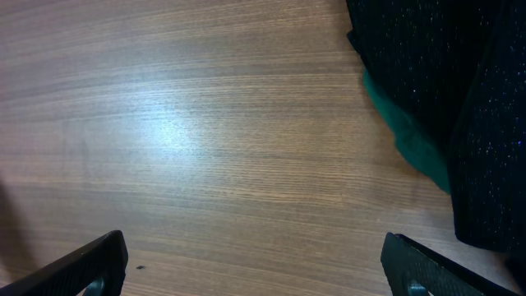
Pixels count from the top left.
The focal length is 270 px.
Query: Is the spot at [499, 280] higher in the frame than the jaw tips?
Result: No.
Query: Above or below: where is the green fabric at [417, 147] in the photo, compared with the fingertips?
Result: The green fabric at [417, 147] appears above the fingertips in the photo.
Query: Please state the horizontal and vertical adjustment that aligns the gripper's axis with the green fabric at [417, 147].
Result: You'd move 0.159 m right and 0.041 m down.
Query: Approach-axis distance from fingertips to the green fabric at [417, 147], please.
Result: That'd be 0.176 m.
